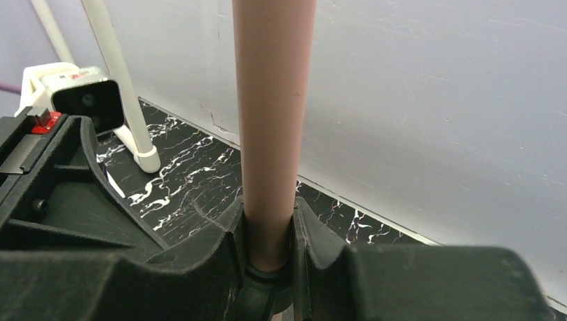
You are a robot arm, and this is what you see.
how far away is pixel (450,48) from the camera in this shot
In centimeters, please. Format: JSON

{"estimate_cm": 34.6}

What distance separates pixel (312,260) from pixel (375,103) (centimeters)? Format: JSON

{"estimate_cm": 39.6}

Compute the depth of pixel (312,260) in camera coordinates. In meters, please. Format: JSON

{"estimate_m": 0.070}

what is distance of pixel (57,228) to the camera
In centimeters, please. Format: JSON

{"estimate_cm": 13.9}

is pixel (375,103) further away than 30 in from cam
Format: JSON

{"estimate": false}

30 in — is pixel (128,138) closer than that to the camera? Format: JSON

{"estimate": true}

